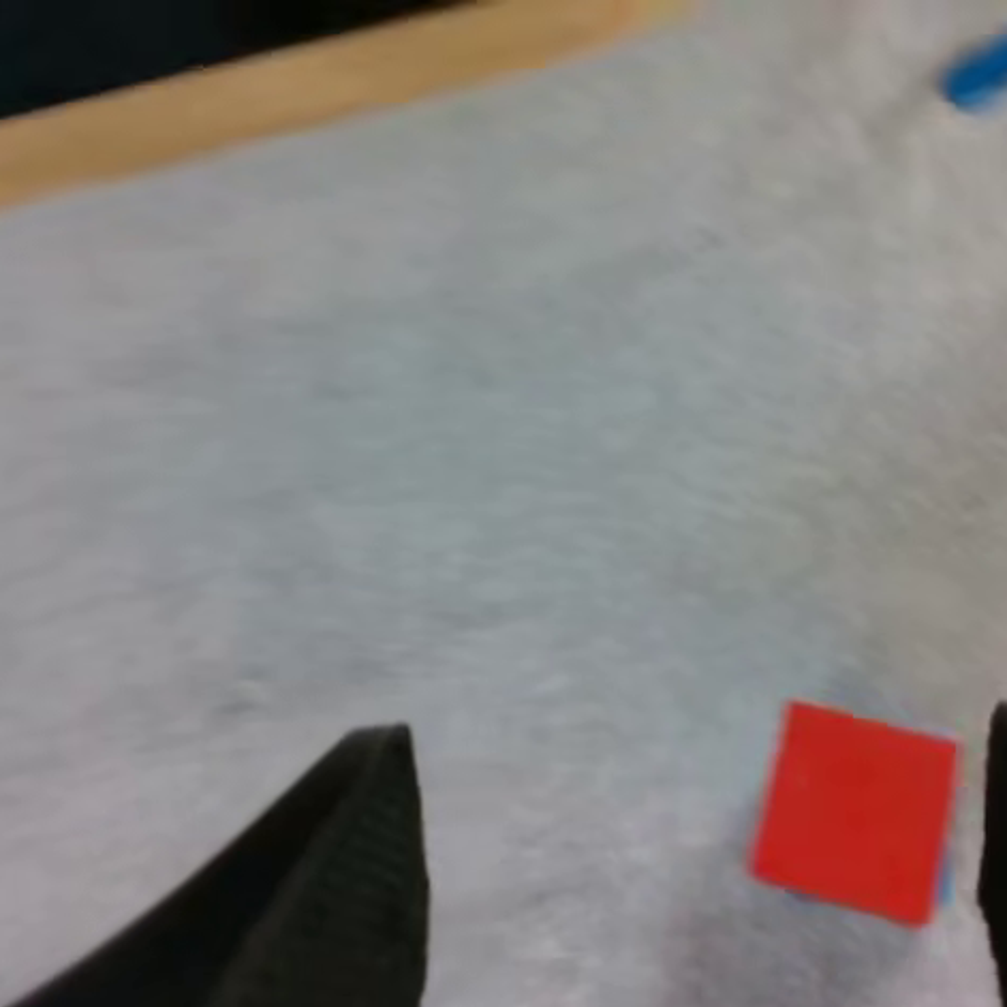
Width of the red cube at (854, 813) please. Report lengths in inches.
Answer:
1.5 inches.
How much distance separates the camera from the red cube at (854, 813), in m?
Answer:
0.281 metres.
